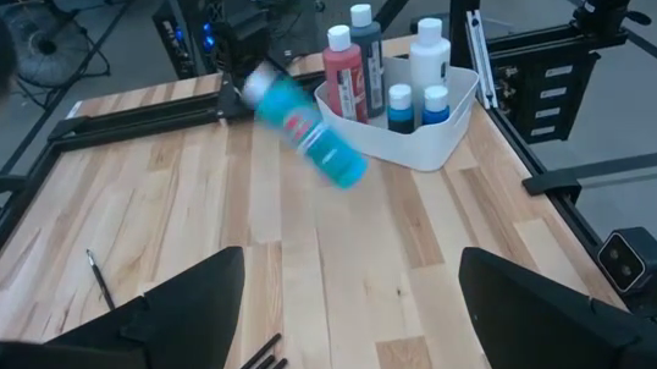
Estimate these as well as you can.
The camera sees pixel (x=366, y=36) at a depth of 53.4 cm.
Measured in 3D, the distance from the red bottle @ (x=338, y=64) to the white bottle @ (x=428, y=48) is 10.9 cm.
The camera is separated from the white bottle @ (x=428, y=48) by 47.5 cm.
